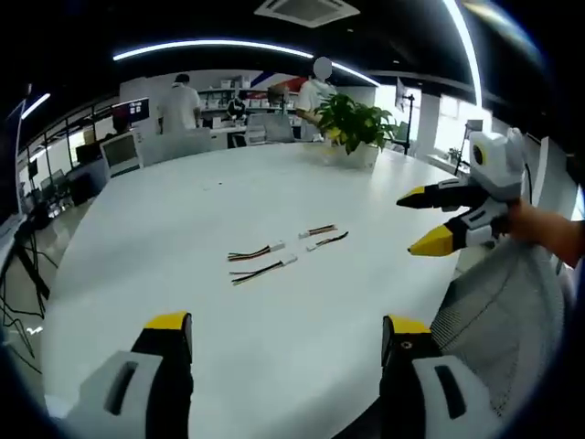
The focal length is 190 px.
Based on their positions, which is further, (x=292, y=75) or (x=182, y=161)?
(x=292, y=75)

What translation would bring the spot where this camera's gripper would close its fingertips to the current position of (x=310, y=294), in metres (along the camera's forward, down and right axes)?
(0.110, 0.036, 0.027)

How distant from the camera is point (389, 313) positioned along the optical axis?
206 millimetres

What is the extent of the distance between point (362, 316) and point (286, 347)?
0.098m

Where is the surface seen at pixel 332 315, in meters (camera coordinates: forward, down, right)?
(0.209, 0.105, 0.049)

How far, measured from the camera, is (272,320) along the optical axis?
200 millimetres

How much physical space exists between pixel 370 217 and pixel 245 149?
2.908 ft

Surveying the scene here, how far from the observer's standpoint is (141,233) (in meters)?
0.316

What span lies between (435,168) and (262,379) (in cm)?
181.8

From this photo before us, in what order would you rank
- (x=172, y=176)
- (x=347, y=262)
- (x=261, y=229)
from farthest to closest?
1. (x=172, y=176)
2. (x=261, y=229)
3. (x=347, y=262)

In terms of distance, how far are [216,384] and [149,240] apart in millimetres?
293

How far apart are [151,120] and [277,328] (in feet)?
16.002

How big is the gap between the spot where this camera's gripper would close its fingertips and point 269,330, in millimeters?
92

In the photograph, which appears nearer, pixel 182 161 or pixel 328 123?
pixel 328 123

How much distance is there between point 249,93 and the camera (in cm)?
501.8

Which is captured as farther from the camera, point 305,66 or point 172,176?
point 305,66

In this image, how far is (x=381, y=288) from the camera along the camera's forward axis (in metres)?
0.243

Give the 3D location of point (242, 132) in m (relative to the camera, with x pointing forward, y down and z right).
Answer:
(2.978, -1.639, -0.835)

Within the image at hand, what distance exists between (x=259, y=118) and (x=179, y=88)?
4.368ft

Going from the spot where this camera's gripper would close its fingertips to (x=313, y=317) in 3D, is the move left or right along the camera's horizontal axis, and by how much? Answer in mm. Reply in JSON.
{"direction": "right", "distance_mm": 28}

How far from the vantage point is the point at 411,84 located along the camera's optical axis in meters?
3.687

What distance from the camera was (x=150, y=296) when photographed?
0.200 m

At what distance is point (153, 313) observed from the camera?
18.0 centimetres

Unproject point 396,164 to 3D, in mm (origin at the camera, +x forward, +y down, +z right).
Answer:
(1050, -400, 671)

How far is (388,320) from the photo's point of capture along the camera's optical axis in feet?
0.308

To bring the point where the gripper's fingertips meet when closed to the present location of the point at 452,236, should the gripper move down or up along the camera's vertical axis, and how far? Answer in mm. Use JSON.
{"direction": "up", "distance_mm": 41}

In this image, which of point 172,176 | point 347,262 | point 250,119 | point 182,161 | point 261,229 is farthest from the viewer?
point 250,119
